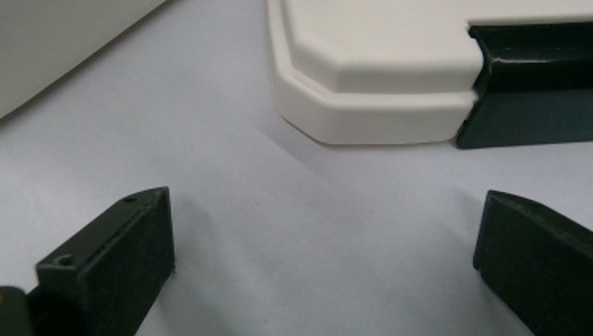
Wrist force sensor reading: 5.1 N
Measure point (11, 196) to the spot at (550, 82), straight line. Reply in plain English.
Straight line: 16.4 cm.

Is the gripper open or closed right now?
The gripper is open, with a wide gap between its two fingers.

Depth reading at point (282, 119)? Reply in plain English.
I'd estimate 12.1 cm.

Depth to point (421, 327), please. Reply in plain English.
Point (421, 327) sits about 9.0 cm away.

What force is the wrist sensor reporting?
The wrist sensor is reporting a force of 5.1 N.

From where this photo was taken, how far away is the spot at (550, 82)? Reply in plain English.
9.8 cm, roughly.

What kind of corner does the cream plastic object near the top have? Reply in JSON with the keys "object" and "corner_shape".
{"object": "cream plastic object", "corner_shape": "angled, as if cut off diagonally"}

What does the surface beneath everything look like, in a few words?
A plain, pale grey-white surface

